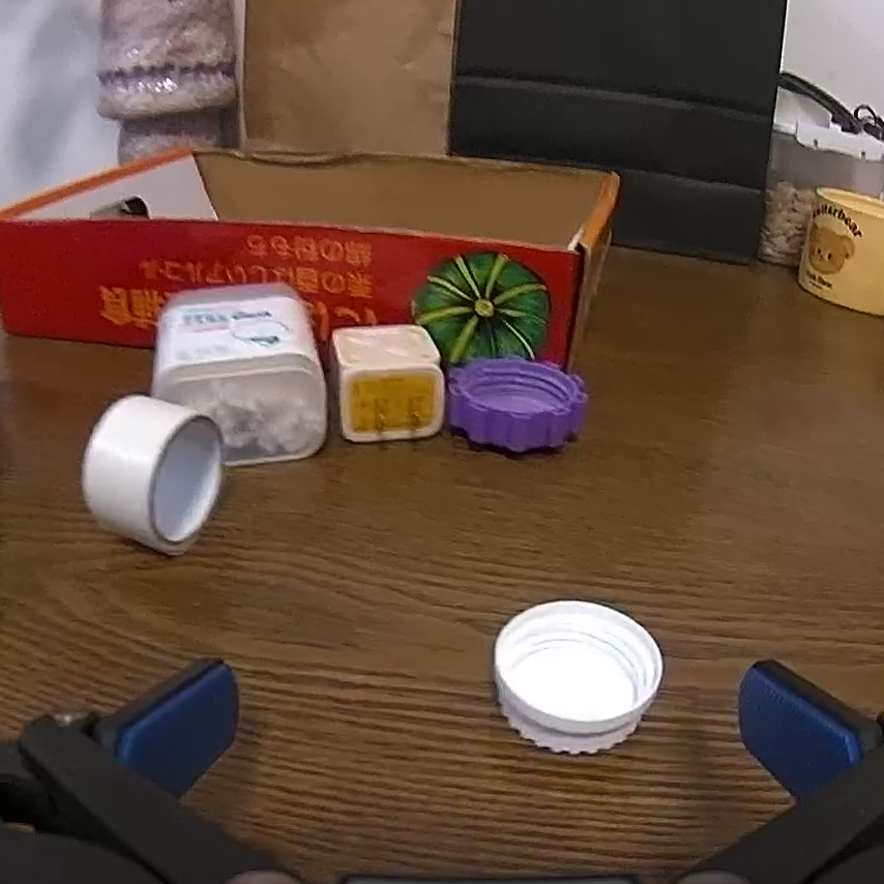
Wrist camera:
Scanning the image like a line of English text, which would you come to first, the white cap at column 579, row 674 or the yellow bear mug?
the white cap
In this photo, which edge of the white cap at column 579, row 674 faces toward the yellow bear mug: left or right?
right
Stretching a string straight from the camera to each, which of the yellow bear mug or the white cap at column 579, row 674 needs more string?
the yellow bear mug
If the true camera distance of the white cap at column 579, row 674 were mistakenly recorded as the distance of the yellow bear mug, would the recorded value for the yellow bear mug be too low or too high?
too low
